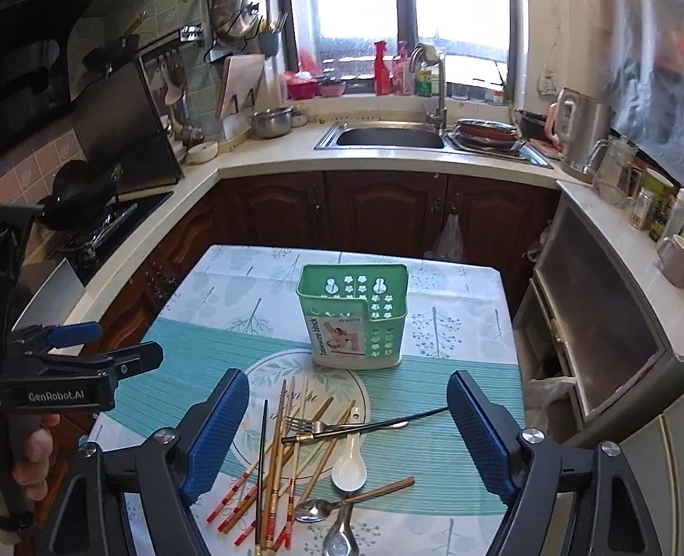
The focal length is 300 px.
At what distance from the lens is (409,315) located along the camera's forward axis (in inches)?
19.27

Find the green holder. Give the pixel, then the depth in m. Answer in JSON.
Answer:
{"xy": [354, 321], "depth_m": 0.353}

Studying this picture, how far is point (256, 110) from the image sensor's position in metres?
1.12

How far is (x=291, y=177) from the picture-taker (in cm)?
87.6

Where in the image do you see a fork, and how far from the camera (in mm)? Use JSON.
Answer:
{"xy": [314, 424], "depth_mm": 356}

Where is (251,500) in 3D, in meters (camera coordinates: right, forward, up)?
(-0.111, 0.279, -0.266)

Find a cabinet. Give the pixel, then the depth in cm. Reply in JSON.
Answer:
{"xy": [599, 333], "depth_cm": 50.5}

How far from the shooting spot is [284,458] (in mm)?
323

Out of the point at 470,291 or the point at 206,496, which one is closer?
the point at 206,496

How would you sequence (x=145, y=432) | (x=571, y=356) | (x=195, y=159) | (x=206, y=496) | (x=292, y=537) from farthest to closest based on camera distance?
1. (x=195, y=159)
2. (x=571, y=356)
3. (x=145, y=432)
4. (x=206, y=496)
5. (x=292, y=537)

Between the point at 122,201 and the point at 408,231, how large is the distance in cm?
98.2

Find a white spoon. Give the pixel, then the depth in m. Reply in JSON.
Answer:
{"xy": [348, 471], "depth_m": 0.298}

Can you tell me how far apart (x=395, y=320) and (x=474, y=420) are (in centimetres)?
26.9

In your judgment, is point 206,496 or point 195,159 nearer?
point 206,496

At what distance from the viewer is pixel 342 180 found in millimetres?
862

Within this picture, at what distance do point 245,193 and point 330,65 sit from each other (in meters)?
0.83

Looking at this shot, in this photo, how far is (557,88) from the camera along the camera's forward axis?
85.8cm

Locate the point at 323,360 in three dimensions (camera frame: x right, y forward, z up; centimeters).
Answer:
(-2.6, 41.5, -11.6)

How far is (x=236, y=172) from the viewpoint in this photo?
2.876 ft

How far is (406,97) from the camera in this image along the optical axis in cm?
113.3

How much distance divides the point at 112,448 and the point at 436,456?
0.49 meters
